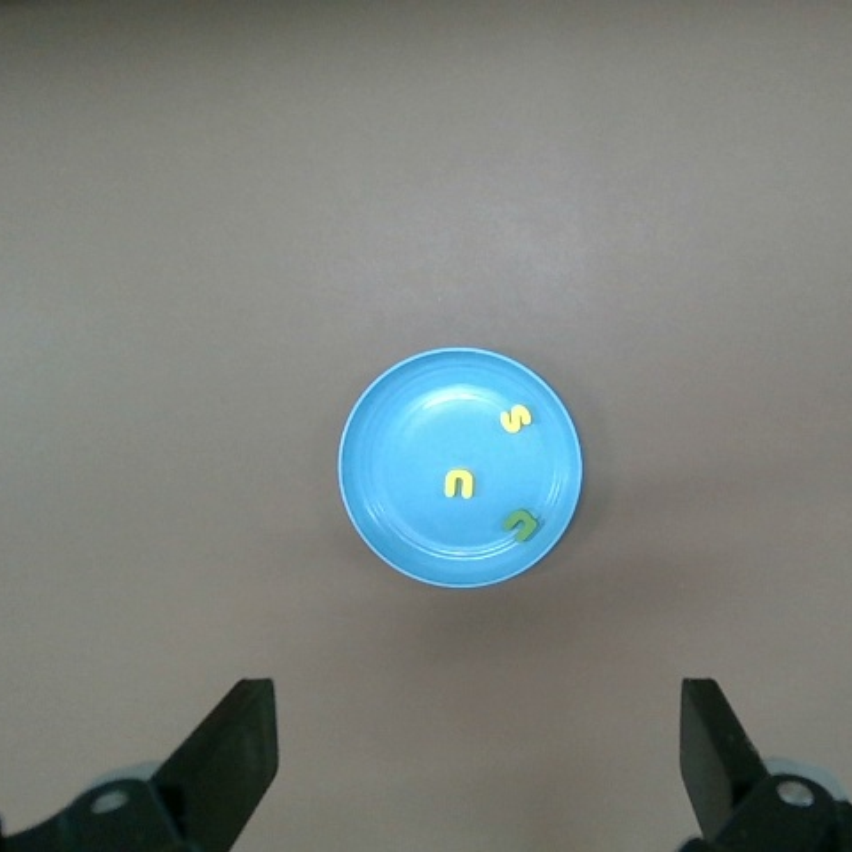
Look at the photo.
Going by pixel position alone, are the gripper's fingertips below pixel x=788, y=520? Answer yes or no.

yes

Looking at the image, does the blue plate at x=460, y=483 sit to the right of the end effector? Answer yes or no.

no

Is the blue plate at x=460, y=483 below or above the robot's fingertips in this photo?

above

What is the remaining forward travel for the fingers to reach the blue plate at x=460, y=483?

0.414 m

